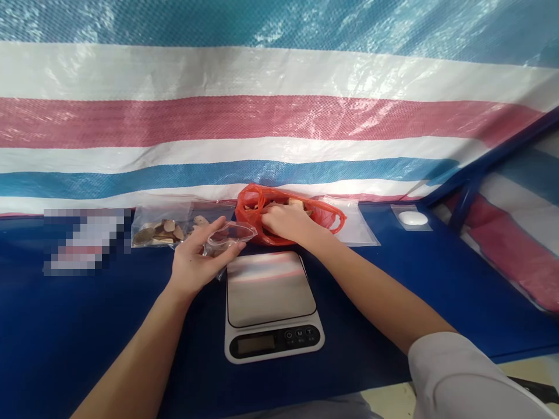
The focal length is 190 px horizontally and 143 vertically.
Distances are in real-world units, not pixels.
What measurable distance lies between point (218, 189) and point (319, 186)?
0.232 metres

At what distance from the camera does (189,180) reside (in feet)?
1.218

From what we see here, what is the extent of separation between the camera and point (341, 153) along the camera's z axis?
1.121ft

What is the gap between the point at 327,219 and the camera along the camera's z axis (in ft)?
1.330

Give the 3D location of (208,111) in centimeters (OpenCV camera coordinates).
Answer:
(-9.5, -17.5, 24.6)

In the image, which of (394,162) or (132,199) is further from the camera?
(394,162)

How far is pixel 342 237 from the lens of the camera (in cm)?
41.3

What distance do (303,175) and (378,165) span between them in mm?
174

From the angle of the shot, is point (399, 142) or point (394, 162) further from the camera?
point (394, 162)

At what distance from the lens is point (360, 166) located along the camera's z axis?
399mm

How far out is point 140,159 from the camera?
0.285 m

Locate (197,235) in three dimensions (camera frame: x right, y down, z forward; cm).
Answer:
(-11.3, 4.8, 25.5)

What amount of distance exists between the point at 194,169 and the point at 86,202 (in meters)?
0.232

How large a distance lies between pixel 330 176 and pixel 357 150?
89 mm

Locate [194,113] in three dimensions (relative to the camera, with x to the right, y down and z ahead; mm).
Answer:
(-112, -168, 243)

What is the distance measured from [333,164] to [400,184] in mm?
226

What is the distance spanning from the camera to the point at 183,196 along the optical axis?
0.409 meters

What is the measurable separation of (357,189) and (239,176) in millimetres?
303

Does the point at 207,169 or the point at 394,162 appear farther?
the point at 394,162

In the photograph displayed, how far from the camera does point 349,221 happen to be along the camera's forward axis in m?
0.447

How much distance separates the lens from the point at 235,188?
415 mm
